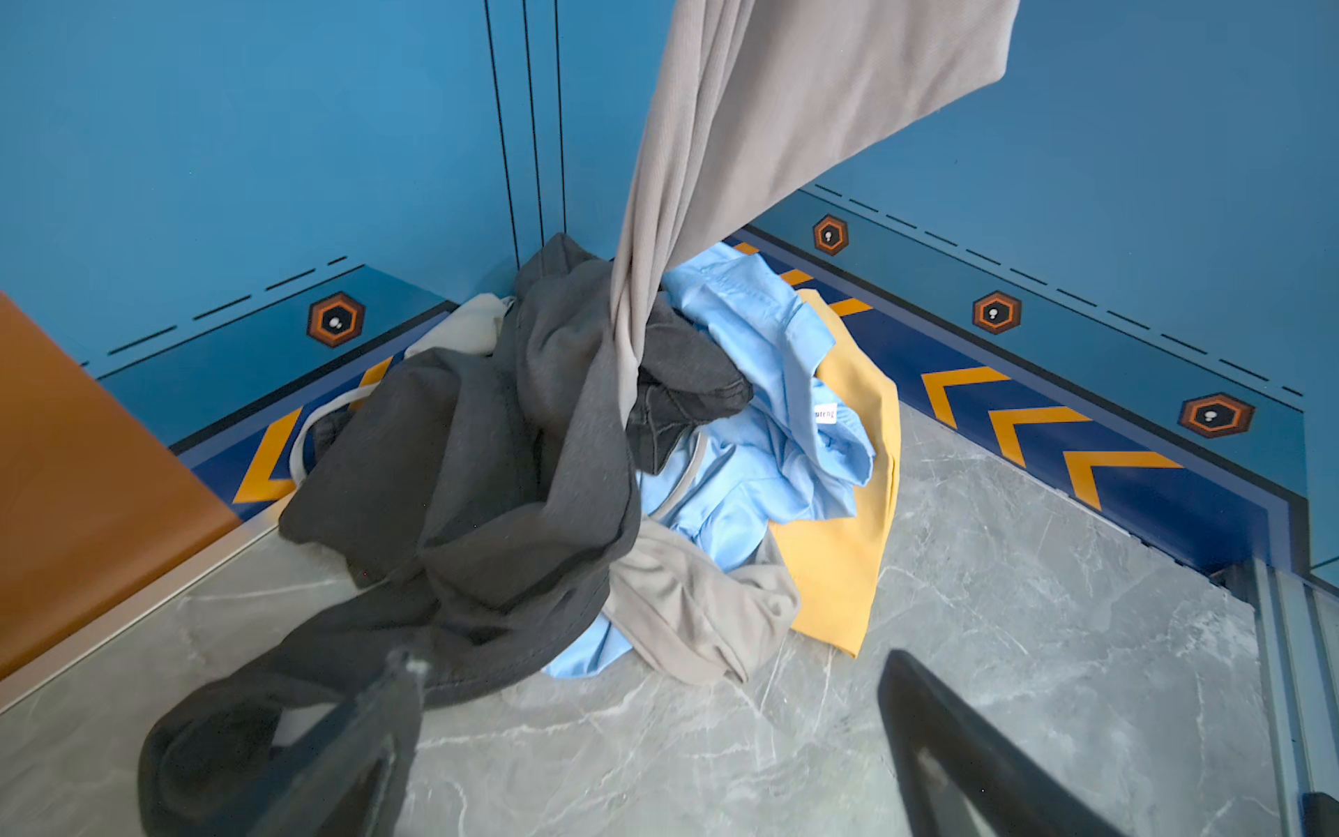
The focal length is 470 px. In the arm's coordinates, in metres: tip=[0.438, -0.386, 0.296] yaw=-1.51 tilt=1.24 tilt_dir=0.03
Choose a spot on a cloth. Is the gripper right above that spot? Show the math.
Cloth: at (830, 550)
Going straight down, the gripper lands at: (607, 828)
Error right in the image ≈ 0.179 m
Error up in the image ≈ 0.167 m
Image right, in the arm's axes = (cos(yaw), sin(yaw)) = (cos(-1.51), sin(-1.51)) = (0.061, -0.998)
Image up, in the arm's axes = (-sin(yaw), cos(yaw)) = (0.998, 0.061)
Move = error right * image right + error up * image up = 0.179 * (0.061, -0.998) + 0.167 * (0.998, 0.061) = (0.178, -0.168) m
Goal = tip + move = (0.438, -0.386) + (0.178, -0.168) = (0.616, -0.554) m
Length of the move = sqrt(0.178^2 + (-0.168)^2) = 0.245 m
Lined up (within 0.02 m)? 0.245 >= 0.02, so no
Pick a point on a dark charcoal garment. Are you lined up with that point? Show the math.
Dark charcoal garment: at (694, 388)
Going straight down, the gripper lands at: (607, 828)
Error right in the image ≈ 0.049 m
Error up in the image ≈ 0.234 m
Image right, in the arm's axes = (cos(yaw), sin(yaw)) = (cos(-1.51), sin(-1.51)) = (0.061, -0.998)
Image up, in the arm's axes = (-sin(yaw), cos(yaw)) = (0.998, 0.061)
Move = error right * image right + error up * image up = 0.049 * (0.061, -0.998) + 0.234 * (0.998, 0.061) = (0.237, -0.035) m
Goal = tip + move = (0.438, -0.386) + (0.237, -0.035) = (0.675, -0.421) m
Length of the move = sqrt(0.237^2 + (-0.035)^2) = 0.240 m
Lined up (within 0.02 m)? 0.240 >= 0.02, so no
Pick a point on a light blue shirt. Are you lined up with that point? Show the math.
Light blue shirt: at (788, 463)
Going straight down, the gripper lands at: (607, 828)
Error right in the image ≈ 0.136 m
Error up in the image ≈ 0.214 m
Image right, in the arm's axes = (cos(yaw), sin(yaw)) = (cos(-1.51), sin(-1.51)) = (0.061, -0.998)
Image up, in the arm's axes = (-sin(yaw), cos(yaw)) = (0.998, 0.061)
Move = error right * image right + error up * image up = 0.136 * (0.061, -0.998) + 0.214 * (0.998, 0.061) = (0.222, -0.123) m
Goal = tip + move = (0.438, -0.386) + (0.222, -0.123) = (0.660, -0.509) m
Length of the move = sqrt(0.222^2 + (-0.123)^2) = 0.254 m
Lined up (within 0.02 m)? 0.254 >= 0.02, so no
